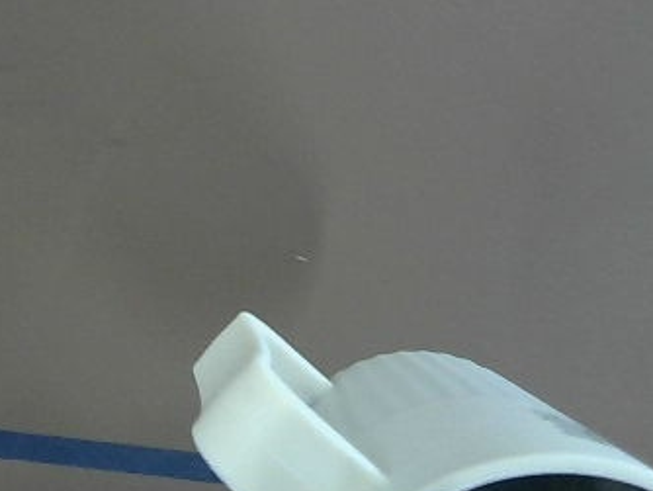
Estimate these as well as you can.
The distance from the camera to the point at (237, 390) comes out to 14.5 centimetres.
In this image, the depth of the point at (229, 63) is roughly 31.9 centimetres.
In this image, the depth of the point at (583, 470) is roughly 15.8 centimetres.
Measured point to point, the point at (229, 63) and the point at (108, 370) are 11.8 centimetres apart.
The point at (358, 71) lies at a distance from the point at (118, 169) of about 9.3 centimetres.
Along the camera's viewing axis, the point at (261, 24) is 32.0 centimetres out.
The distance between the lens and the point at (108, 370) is 32.2 centimetres.
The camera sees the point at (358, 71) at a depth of 32.7 centimetres.
